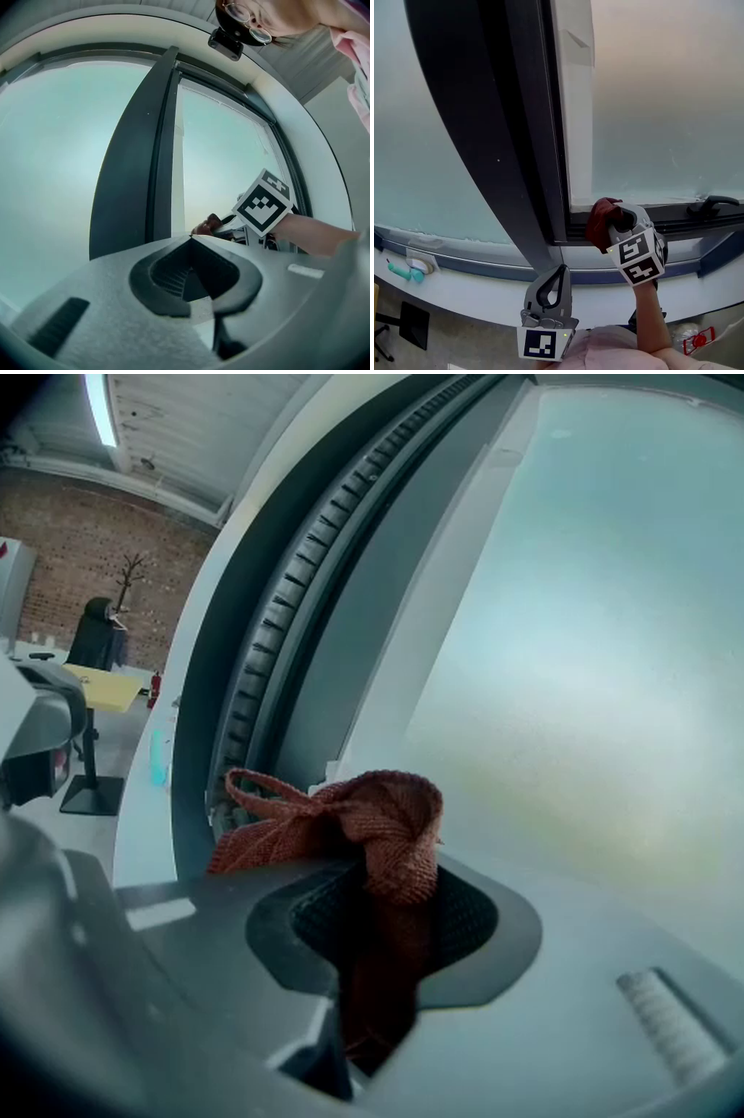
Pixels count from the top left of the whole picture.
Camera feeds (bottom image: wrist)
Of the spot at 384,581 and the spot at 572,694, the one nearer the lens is the spot at 572,694.
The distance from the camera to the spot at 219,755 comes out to 13.0 cm.
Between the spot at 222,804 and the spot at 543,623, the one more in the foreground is the spot at 543,623.
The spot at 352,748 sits 17.0 cm from the camera.
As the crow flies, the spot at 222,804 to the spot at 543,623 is 22.6 cm.
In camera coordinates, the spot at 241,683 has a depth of 11.9 cm.
